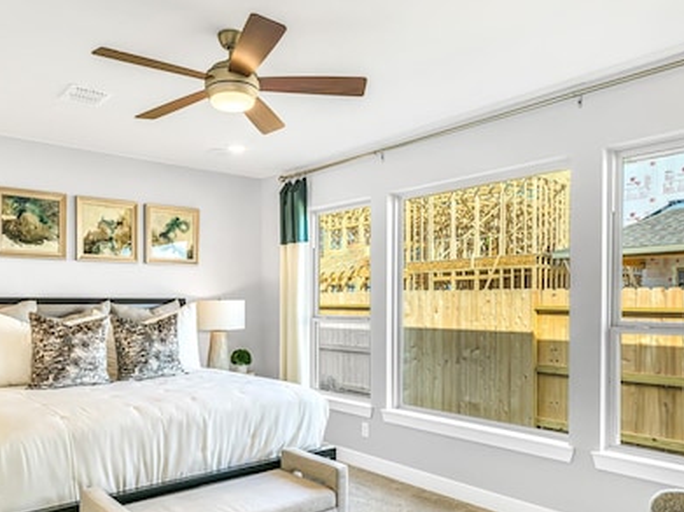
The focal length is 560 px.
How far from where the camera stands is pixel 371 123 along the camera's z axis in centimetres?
405

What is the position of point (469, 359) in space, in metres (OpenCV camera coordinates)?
(0.92, 0.76, 4.05)

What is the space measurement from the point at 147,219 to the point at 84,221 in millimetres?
541

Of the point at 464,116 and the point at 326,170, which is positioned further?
the point at 326,170

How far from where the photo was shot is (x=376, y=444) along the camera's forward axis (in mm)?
4369

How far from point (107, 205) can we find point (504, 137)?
10.3 ft

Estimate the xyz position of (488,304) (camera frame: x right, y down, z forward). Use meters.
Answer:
(1.03, 0.36, 4.00)

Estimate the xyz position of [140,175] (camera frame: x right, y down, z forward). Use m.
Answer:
(-1.76, -0.69, 4.84)

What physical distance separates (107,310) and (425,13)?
3.12m

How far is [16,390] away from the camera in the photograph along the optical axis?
127 inches

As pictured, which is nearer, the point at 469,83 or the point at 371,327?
the point at 469,83

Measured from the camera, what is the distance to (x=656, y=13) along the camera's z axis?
2641 millimetres

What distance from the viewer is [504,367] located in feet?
12.6

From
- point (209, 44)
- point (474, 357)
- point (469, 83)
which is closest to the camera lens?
point (209, 44)

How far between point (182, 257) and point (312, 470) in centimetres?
281

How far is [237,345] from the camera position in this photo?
17.7 ft

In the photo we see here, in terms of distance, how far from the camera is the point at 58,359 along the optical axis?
336 cm

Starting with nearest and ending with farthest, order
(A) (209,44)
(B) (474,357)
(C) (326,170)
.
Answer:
(A) (209,44), (B) (474,357), (C) (326,170)

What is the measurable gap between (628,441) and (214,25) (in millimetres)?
3087

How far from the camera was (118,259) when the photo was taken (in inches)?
182

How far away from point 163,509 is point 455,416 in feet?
7.66

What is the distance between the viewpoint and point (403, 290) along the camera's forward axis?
176 inches

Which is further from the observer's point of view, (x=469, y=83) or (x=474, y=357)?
(x=474, y=357)
